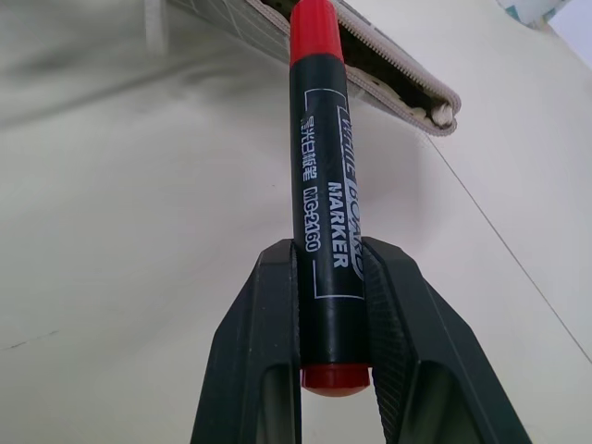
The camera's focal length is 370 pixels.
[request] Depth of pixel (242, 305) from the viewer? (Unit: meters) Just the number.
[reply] 0.069
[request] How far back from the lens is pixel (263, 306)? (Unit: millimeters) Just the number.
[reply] 66
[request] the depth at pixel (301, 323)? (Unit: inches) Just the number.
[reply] 3.1
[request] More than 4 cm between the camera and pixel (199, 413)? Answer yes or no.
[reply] yes
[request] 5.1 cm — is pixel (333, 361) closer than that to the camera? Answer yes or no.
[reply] no
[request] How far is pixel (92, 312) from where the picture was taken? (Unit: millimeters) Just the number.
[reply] 149
